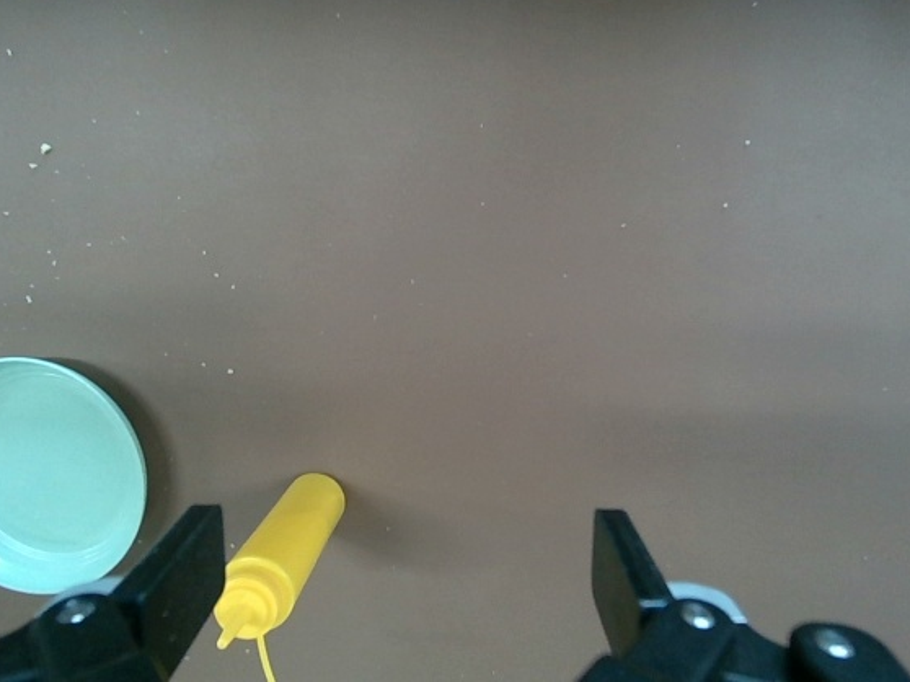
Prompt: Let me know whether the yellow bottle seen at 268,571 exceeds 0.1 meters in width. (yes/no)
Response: No

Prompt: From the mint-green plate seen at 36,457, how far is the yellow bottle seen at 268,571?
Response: 0.280 meters

